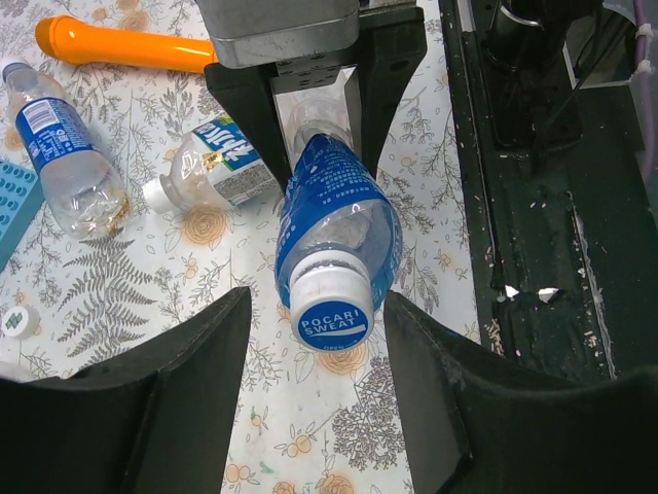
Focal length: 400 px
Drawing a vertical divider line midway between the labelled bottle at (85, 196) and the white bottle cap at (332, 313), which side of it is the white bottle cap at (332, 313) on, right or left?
right

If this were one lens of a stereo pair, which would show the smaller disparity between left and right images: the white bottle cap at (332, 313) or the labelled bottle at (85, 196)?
the labelled bottle

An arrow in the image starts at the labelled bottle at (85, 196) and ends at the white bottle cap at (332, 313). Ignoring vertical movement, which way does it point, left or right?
right

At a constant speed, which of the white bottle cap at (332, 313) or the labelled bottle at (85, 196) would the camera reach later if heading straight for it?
the labelled bottle

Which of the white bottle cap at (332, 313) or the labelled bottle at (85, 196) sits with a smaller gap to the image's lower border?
the white bottle cap

